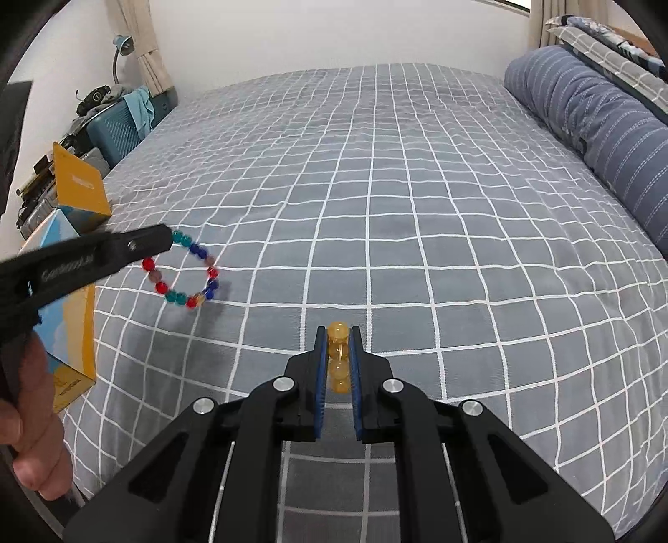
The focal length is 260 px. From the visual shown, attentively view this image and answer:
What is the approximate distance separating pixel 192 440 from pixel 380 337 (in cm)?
14.3

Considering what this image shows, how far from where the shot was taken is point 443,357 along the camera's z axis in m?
0.159

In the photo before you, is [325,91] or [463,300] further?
[325,91]

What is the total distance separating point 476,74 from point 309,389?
113.2cm

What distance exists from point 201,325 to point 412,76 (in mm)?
920

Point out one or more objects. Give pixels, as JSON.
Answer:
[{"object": "multicoloured bead bracelet", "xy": [181, 269]}, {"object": "yellow bead bracelet", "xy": [337, 357]}]

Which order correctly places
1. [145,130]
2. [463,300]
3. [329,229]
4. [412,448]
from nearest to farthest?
[412,448] < [463,300] < [329,229] < [145,130]

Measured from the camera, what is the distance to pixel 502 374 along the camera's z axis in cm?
14.4

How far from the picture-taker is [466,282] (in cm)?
19.5

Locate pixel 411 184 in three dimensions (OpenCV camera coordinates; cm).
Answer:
(8.7, -10.8, 29.7)

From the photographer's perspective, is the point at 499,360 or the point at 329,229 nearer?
the point at 499,360

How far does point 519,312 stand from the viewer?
0.170m

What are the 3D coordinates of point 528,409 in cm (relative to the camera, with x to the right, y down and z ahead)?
(13.1, 9.7, 12.4)

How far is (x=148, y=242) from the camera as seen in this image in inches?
4.67

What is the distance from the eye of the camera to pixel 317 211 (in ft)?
0.899

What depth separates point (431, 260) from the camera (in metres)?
0.212

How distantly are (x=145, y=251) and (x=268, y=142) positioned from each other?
41.7cm

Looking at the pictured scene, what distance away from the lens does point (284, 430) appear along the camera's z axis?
6.2 centimetres
